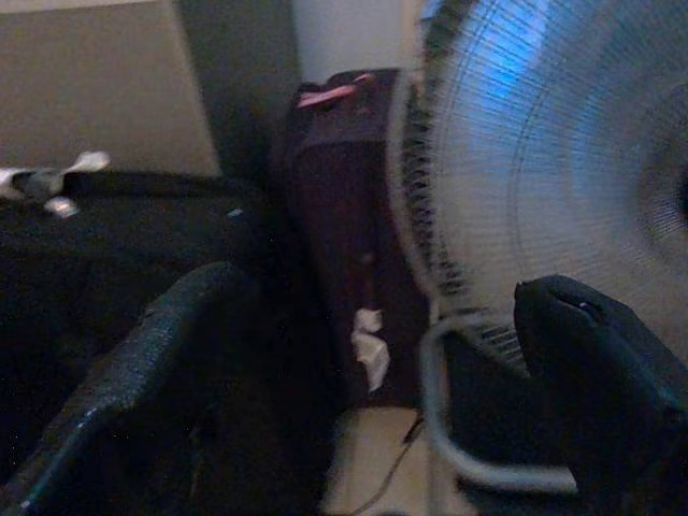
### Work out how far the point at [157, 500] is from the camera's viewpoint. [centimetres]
That's 6.8 centimetres.

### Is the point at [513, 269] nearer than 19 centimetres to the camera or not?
no

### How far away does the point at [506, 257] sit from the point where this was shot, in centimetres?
Depth: 36.4 centimetres.

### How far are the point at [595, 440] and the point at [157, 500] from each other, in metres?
Roughly 0.071 metres in a straight line.

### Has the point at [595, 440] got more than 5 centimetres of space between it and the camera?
yes

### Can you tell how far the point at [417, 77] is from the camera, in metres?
Approximately 0.330 metres.

